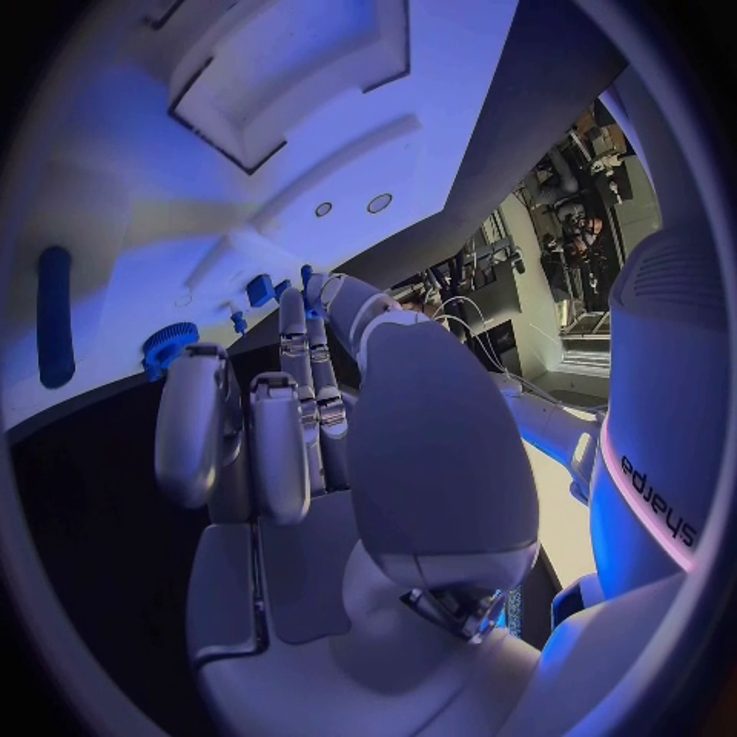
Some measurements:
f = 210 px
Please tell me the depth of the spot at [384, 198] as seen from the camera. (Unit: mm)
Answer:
147 mm
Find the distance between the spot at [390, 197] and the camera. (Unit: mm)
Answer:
148 mm
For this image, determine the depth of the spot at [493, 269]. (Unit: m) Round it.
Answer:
1.27 m
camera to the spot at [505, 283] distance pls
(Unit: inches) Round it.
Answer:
49 in
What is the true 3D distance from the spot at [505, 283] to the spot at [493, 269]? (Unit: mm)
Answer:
121 mm
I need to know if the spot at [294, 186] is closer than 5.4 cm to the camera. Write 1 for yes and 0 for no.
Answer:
0
